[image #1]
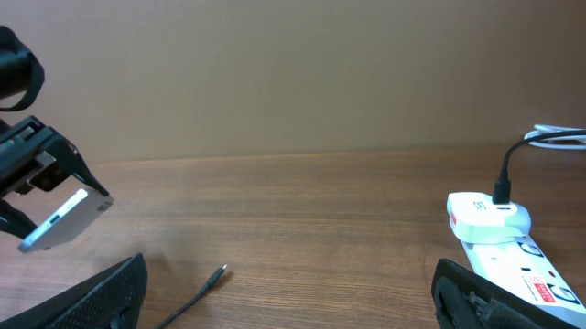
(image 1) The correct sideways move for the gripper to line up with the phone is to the left.
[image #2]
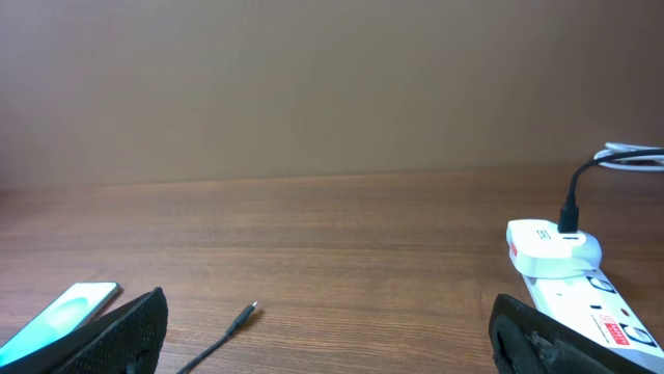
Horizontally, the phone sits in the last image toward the left.
